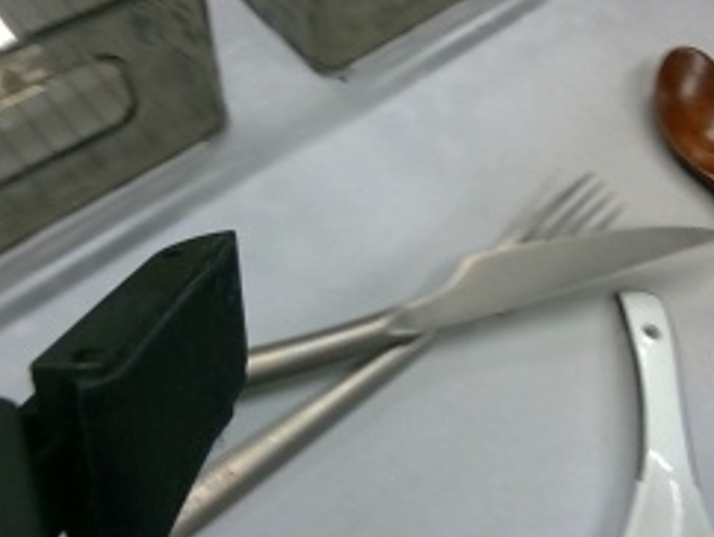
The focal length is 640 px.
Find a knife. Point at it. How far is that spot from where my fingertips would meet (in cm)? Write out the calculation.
Where the fingertips would meet: at (487, 264), depth ≈ 11.4 cm
Knife: at (514, 275), depth ≈ 21.8 cm
Ahead = object depth - fingertip depth = 21.8 - 11.4 = 10.4 cm
Right of the fingertips ≈ 1.8 cm
Down from the fingertips ≈ 1.1 cm
Total distance = √(ahead² + right² + down²) = √(10.4² + 1.8² + 1.1²) = 10.6 cm
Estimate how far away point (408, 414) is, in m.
0.205
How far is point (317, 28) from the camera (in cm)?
24.8
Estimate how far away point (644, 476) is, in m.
0.193
